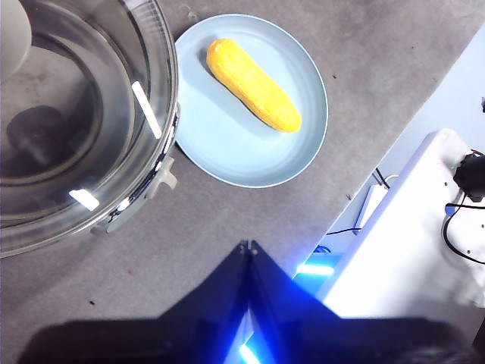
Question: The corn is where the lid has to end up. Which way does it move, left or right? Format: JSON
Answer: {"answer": "right"}

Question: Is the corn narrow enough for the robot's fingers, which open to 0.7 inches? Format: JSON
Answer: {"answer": false}

